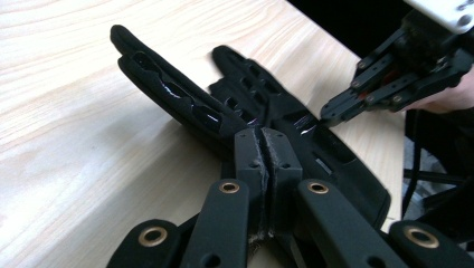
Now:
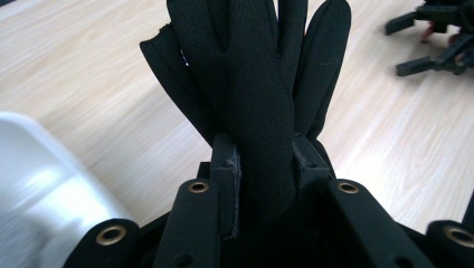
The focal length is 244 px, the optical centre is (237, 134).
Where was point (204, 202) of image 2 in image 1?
on the gripper
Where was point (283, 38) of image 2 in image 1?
moved
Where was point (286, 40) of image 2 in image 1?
moved
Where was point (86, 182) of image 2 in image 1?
out of view
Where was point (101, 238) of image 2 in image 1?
on the gripper
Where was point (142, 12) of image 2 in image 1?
out of view
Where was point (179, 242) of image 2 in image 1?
on the gripper
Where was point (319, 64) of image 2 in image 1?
moved
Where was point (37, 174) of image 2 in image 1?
out of view
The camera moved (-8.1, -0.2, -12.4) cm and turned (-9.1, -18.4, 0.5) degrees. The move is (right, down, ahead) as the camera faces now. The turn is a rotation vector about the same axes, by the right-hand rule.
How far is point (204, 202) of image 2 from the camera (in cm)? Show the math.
In image 1: it moves with the camera, so can't triangulate
Estimated depth ≈ 6.6 cm
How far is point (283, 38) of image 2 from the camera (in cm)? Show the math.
In image 1: it moved, so can't triangulate
Estimated depth ≈ 9.8 cm
